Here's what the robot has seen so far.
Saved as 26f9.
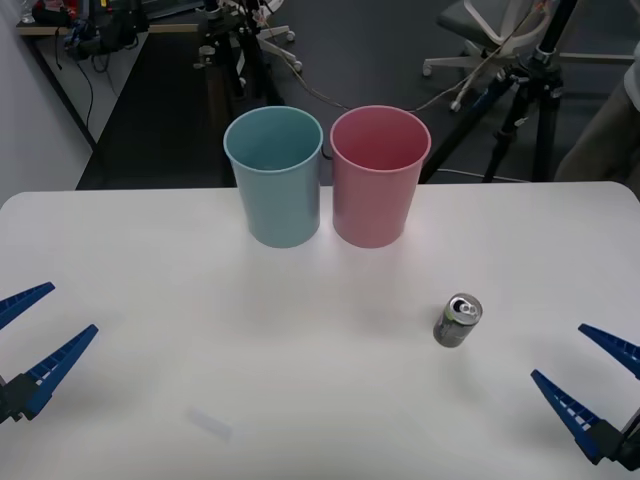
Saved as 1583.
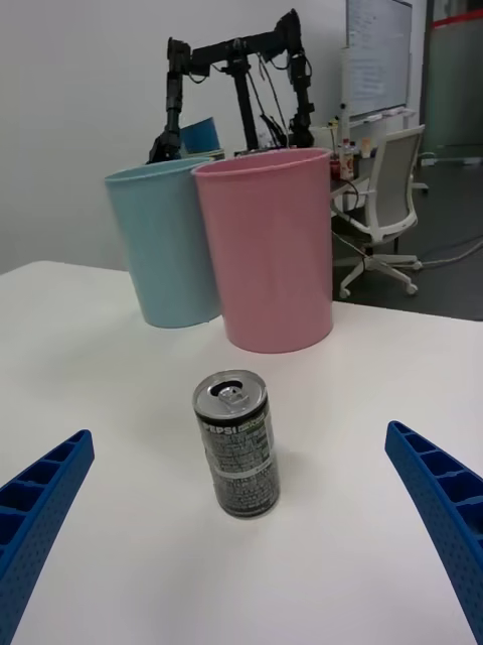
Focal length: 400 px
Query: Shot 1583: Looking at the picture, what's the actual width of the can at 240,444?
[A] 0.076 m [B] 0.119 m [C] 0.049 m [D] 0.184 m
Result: [C]
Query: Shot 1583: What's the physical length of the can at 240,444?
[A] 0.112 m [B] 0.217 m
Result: [A]
